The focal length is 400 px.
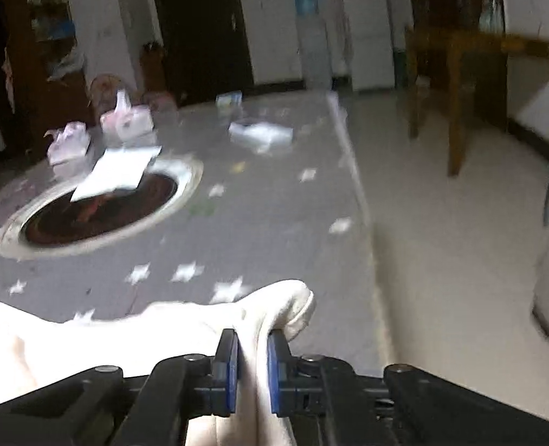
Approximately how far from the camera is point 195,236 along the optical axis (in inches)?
15.21

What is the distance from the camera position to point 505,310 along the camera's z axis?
1112mm

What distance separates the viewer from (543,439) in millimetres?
51

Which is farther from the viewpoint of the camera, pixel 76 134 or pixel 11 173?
pixel 11 173

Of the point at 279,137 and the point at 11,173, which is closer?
the point at 279,137

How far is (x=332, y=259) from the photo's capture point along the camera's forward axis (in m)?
0.320

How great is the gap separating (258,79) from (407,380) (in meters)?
4.866

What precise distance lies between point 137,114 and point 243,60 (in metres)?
4.085

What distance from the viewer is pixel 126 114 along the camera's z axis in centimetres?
81.1

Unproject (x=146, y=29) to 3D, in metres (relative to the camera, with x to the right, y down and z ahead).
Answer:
(-1.453, -2.266, 4.124)

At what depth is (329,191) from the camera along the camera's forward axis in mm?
436

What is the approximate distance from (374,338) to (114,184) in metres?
0.468

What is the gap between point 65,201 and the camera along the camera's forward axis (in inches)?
21.63

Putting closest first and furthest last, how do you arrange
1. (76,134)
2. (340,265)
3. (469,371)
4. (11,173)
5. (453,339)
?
(340,265), (76,134), (469,371), (453,339), (11,173)

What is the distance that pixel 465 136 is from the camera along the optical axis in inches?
102.08

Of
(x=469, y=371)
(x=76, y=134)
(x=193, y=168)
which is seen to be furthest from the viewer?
(x=469, y=371)

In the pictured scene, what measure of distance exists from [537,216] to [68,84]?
406.9 cm

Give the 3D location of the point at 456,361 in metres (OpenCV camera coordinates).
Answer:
(0.506, 0.372, 0.980)

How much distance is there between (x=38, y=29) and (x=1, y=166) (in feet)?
5.521

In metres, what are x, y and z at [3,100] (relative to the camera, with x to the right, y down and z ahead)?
(-3.117, -1.476, 3.757)

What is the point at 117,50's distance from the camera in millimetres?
3706

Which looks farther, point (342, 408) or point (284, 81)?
point (284, 81)

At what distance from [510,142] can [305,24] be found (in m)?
2.805
